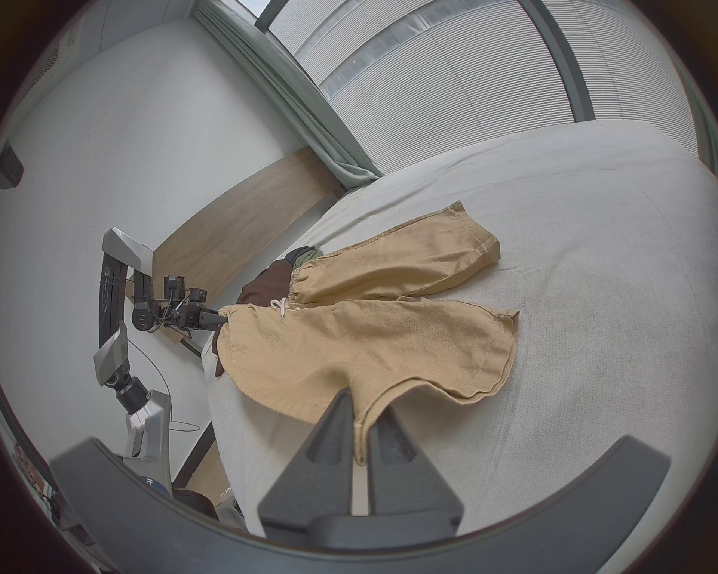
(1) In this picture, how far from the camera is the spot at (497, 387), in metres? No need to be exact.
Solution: 0.13 m.
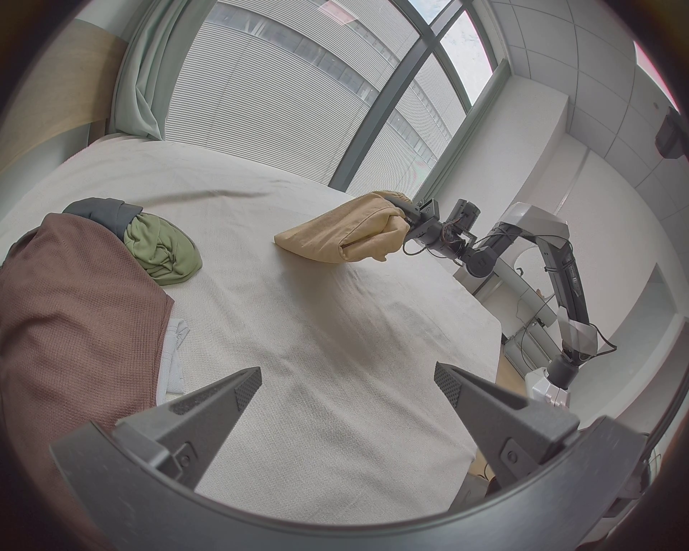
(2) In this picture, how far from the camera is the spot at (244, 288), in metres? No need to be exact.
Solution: 0.26 m.
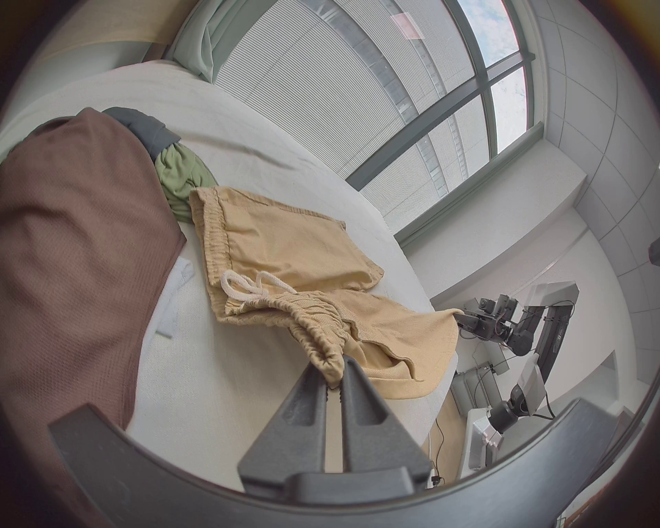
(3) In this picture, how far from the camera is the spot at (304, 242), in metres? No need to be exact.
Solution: 0.34 m.
